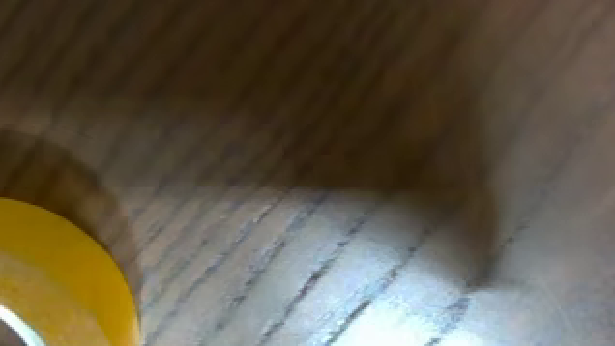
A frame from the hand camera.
How far does point 349,203 lie from the point of view of this shot? Use a full sentence. Answer: Looking through the camera, point 349,203 is about 111 millimetres away.
Camera distance of point 399,118? Use a full sentence. Answer: The range from the camera to point 399,118 is 107 millimetres.
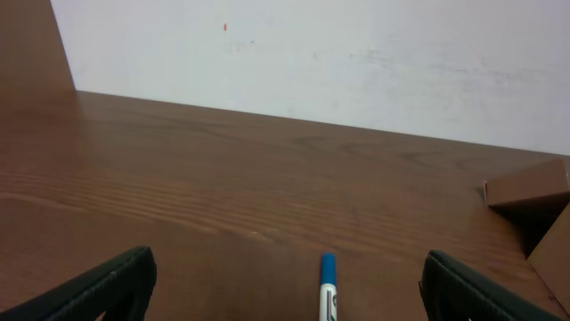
How far does point 402,59 lie from the point of view of this shot? Use a full sentence. Answer: Looking through the camera, point 402,59 is about 530 millimetres away.
Camera distance of point 220,53? Use a full sentence. Answer: The range from the camera to point 220,53 is 573 millimetres.
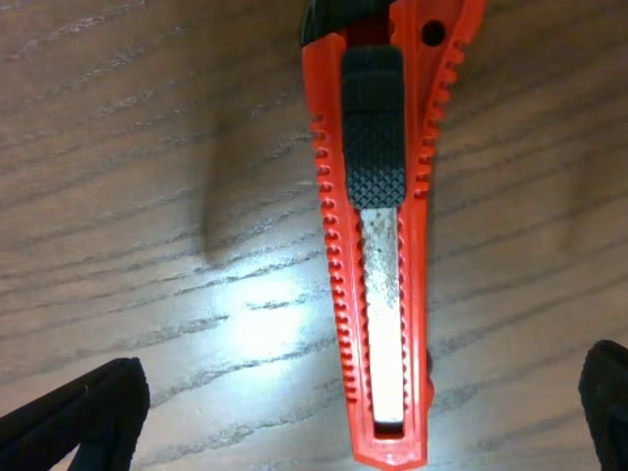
How far does point 157,291 lie from the point of view of this shot? Use a full sentence. Answer: Looking through the camera, point 157,291 is about 129 millimetres away.
Camera distance of point 173,330? Use a full sentence. Answer: The range from the camera to point 173,330 is 134 millimetres.
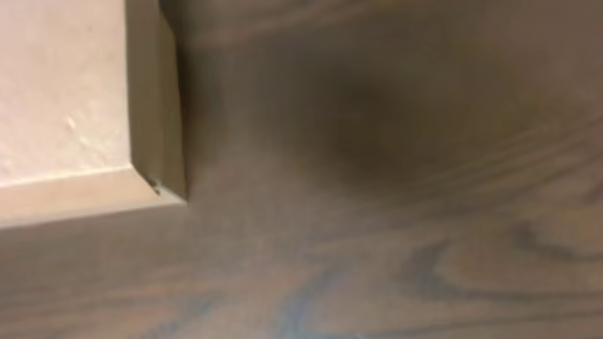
How far does point 113,265 lie from the point of view of this shot? Use a full sentence. Answer: Looking through the camera, point 113,265 is about 330 millimetres away.
Camera distance of point 73,36? Use a full sentence. Answer: The range from the camera to point 73,36 is 263 millimetres.
